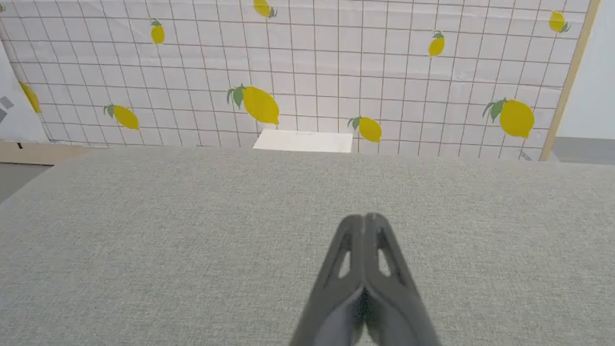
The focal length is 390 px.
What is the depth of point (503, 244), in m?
0.293
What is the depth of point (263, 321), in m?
0.235
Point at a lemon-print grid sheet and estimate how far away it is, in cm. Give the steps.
Pixel: (156, 18)
Edge pixels: (5, 42), (576, 42)
Apparent span = 576 − 5 = 571 px
Actual span ≈ 124.3 cm
Depth = focal length × actual span / apparent span = 390 × 124.3 / 571 = 84.9 cm
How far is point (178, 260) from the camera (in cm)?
28.0
